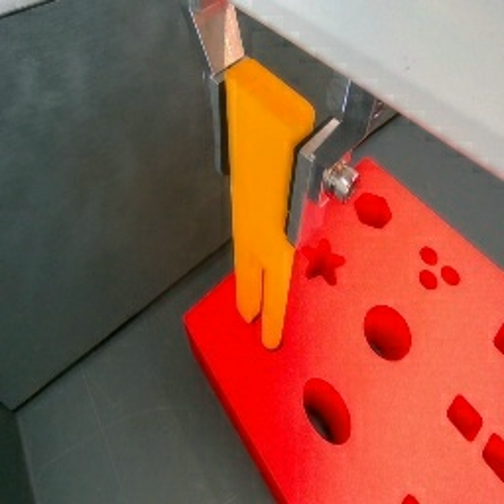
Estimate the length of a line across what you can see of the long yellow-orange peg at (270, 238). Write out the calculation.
Actual size ~ 14.6 cm
Opposite edges: (270, 73), (270, 347)
Size in pixels = 347 - 73 = 274 px
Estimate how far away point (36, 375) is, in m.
0.260
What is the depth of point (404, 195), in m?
0.299
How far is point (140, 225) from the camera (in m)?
0.289
